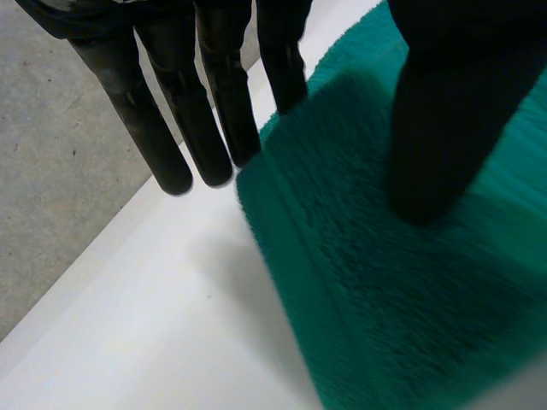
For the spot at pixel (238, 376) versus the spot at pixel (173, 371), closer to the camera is the spot at pixel (238, 376).
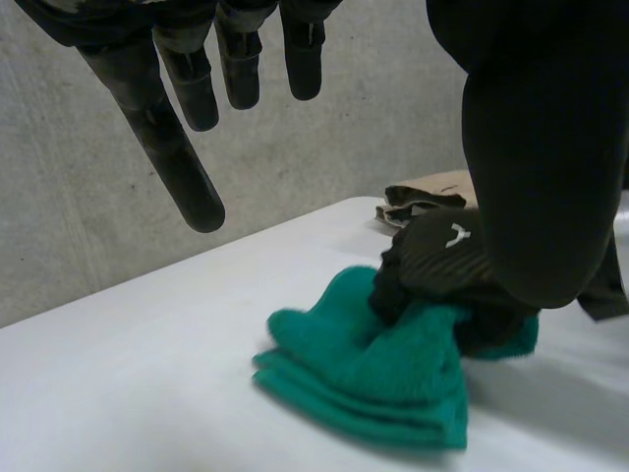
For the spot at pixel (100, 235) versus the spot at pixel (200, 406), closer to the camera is the spot at pixel (200, 406).
